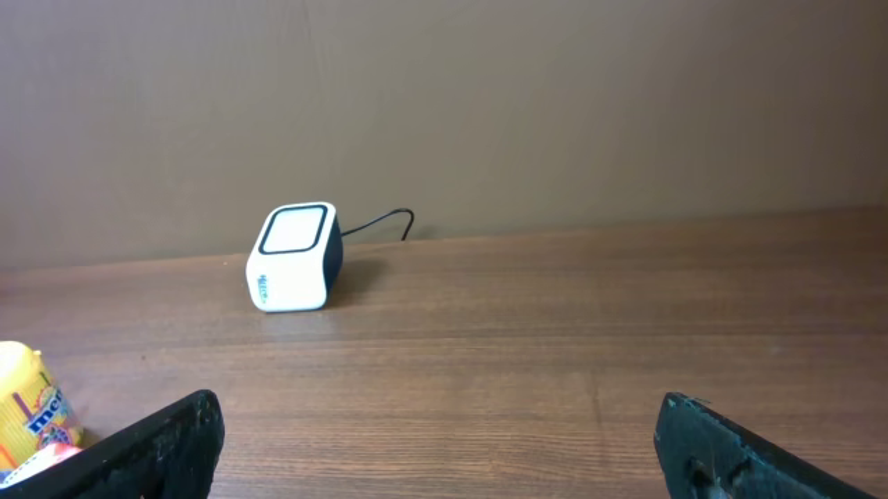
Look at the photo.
The forward offset of the white box-shaped scanner from the gripper's fingertips along the approach axis is 0.363 m.
To be in line with the white box-shaped scanner, the fingertips should slide 0.160 m left.
